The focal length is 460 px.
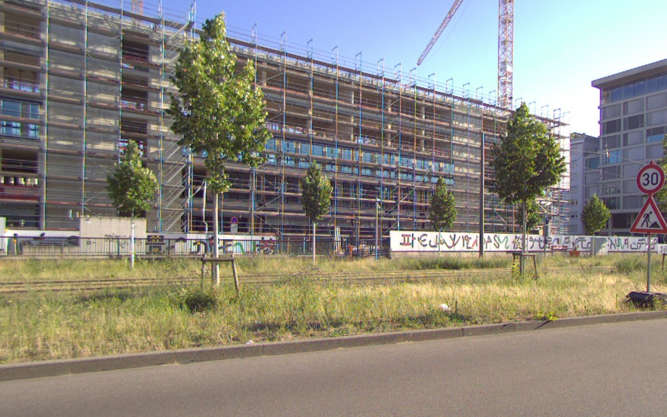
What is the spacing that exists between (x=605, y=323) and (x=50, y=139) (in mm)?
42655

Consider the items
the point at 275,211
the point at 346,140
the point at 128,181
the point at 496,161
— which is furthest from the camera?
the point at 346,140

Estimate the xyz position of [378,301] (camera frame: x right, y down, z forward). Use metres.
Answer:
(0.94, 1.82, 9.20)

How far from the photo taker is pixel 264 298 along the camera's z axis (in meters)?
9.46

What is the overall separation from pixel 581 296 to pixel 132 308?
29.6 feet

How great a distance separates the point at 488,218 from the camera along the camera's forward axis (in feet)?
212

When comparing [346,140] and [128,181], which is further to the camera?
[346,140]

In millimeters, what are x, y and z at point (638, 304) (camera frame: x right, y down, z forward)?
(6059, 1821, 8666)

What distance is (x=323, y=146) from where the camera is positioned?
51599 millimetres

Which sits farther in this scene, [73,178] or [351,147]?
[351,147]

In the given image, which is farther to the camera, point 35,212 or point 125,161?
point 35,212

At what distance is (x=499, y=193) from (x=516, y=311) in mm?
7211

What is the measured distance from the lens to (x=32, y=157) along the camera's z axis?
42438mm

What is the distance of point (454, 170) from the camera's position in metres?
59.4

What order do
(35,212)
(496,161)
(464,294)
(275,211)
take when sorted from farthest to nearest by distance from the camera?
1. (275,211)
2. (35,212)
3. (496,161)
4. (464,294)

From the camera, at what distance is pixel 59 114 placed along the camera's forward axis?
39446 mm

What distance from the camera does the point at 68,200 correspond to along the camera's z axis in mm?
37805

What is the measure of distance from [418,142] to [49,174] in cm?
4012

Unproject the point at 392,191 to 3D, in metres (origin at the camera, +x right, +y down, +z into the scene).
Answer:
(7.19, -1.99, 55.29)

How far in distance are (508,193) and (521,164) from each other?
3.17 ft

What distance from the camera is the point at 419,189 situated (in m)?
58.6

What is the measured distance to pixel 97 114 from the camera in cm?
4088

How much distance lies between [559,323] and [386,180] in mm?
46772
